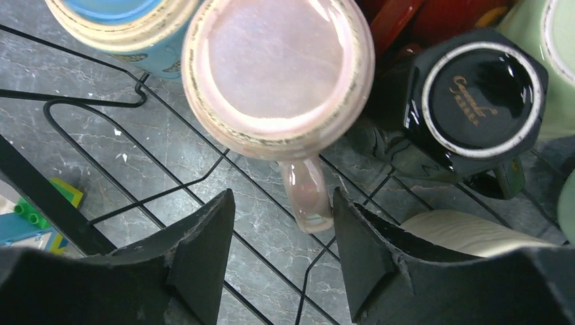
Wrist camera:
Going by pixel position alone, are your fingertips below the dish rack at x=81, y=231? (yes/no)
No.
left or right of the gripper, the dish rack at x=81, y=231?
I'm going with left.
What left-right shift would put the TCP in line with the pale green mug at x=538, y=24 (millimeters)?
Estimate: 119 mm to the right.
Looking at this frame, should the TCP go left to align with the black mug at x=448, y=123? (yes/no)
no
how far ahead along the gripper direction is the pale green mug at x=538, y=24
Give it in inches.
Close to 2 in.
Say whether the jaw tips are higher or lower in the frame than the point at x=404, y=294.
The jaw tips are higher in the frame.
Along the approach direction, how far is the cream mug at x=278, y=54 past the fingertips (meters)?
About 0.03 m along the axis.
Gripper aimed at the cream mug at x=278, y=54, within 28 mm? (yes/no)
no
